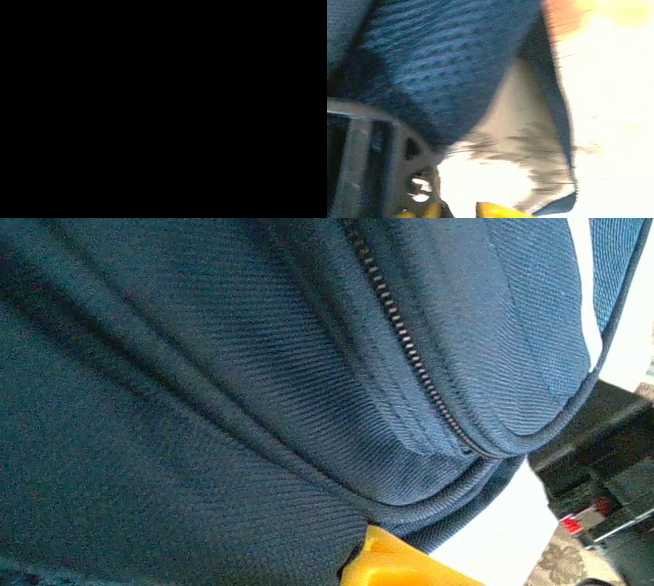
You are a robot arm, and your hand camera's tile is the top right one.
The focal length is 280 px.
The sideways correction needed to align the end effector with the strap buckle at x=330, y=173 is 0.032 m to the left.
